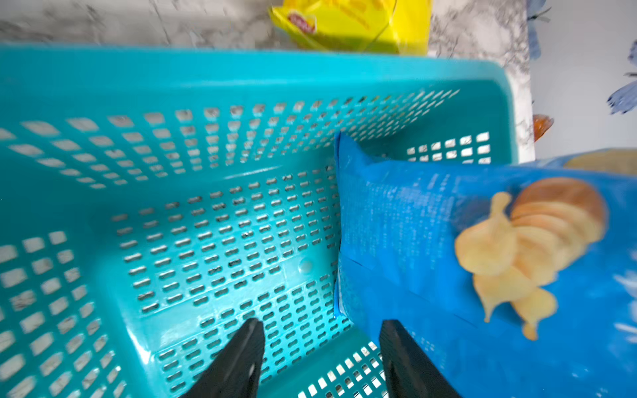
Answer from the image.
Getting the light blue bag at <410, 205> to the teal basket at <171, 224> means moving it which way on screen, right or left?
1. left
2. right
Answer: 1.
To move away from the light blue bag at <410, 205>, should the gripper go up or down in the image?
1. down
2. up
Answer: 1.
